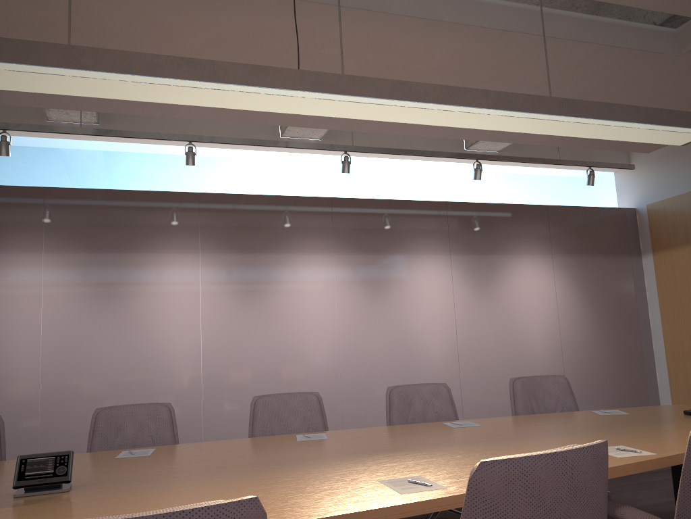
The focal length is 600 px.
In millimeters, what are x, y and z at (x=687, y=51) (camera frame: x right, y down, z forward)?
(2313, -1404, 4050)

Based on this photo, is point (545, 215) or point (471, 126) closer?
point (471, 126)

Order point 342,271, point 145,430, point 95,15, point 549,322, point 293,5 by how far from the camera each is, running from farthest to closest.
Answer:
point 549,322
point 342,271
point 145,430
point 95,15
point 293,5

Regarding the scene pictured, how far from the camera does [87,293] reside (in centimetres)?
616

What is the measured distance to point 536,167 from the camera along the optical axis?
28.4ft

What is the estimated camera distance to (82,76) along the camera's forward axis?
2.49 meters

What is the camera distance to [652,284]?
8445 millimetres

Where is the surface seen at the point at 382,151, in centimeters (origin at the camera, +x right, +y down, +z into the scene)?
(38, -109, 607)

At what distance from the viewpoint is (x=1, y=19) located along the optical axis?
3.26 m

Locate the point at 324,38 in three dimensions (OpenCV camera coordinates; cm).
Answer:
(-13, -134, 364)

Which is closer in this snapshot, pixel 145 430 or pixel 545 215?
pixel 145 430

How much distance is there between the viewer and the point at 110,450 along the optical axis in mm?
3576

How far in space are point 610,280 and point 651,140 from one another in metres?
5.15

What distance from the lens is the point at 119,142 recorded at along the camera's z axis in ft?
22.4

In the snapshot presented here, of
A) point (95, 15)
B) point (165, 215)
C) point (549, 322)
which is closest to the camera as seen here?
point (95, 15)

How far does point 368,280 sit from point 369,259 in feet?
0.87

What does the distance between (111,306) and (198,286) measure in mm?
904

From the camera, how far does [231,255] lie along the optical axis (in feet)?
22.0

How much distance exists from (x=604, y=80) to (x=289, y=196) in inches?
146

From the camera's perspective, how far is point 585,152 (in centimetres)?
860

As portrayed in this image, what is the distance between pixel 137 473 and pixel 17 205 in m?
4.52

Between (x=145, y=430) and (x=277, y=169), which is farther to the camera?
(x=277, y=169)

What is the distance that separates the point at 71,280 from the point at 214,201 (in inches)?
67.2
